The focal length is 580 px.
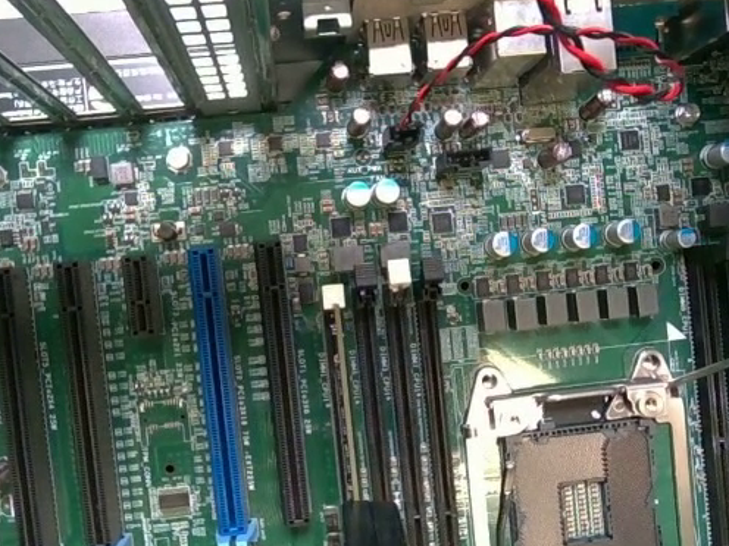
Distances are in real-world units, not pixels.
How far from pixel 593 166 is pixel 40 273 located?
0.610 ft

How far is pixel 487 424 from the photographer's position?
0.193m

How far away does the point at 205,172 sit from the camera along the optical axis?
0.611ft

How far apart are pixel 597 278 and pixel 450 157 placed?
6.5cm

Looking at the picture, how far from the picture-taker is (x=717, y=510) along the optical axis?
0.657 feet

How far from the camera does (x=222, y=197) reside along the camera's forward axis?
187 millimetres

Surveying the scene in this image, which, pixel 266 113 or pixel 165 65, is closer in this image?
pixel 165 65

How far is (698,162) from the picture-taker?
0.206 m

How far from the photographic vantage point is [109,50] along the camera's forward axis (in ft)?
0.606

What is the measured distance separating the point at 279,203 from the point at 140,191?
0.045 m

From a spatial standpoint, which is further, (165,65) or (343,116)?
(343,116)

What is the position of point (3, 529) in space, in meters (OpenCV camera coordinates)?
(-0.116, 0.083, 0.174)

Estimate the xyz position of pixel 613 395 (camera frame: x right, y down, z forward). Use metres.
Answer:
(0.084, 0.041, 0.197)

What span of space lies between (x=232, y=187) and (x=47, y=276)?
0.066m

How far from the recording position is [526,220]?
7.81 inches

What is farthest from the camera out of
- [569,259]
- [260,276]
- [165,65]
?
[569,259]

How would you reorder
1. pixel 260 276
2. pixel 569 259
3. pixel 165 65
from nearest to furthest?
pixel 165 65 < pixel 260 276 < pixel 569 259

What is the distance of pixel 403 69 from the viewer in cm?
17.8

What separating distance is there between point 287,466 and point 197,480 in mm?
32

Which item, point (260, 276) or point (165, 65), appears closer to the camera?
point (165, 65)

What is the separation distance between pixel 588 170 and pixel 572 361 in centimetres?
6.5

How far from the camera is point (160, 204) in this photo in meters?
0.184

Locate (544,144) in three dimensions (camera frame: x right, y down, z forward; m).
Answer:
(0.060, -0.043, 0.200)
